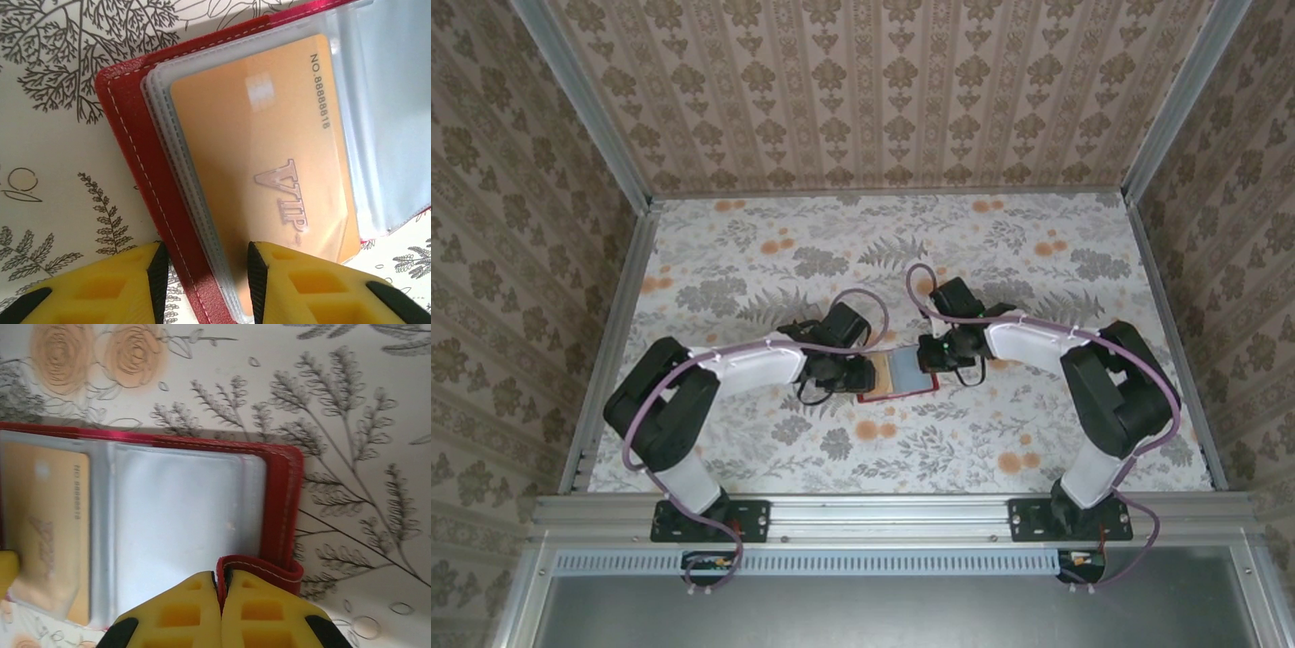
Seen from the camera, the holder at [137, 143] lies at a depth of 84 mm.
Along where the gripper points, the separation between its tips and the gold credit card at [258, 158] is 10 mm.
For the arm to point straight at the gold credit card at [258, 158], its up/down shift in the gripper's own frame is 31 mm up.
